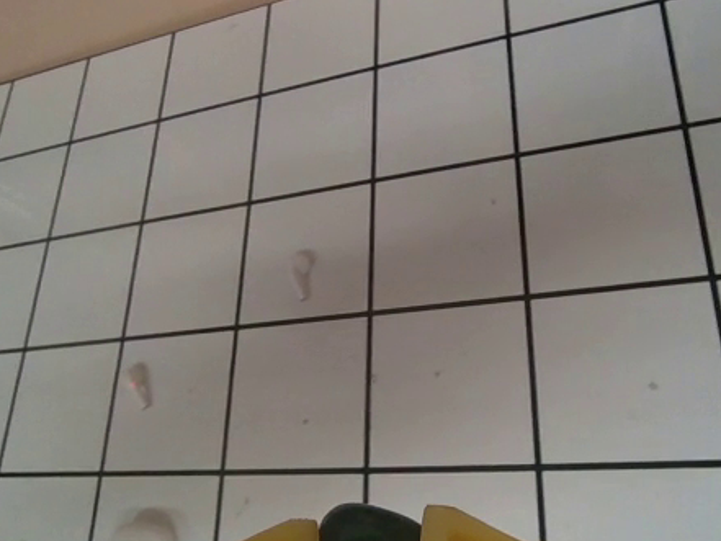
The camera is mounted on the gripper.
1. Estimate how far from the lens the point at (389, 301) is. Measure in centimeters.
It's about 41.9cm away.
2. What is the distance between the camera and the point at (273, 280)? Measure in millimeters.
The point at (273, 280) sits about 458mm away.
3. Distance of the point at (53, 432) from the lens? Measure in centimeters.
47.4cm, roughly.
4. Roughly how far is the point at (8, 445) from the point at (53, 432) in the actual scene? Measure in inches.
The distance is about 1.7in.
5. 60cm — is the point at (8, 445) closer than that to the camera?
Yes
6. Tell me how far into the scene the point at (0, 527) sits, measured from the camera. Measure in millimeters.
It's roughly 456mm from the lens.
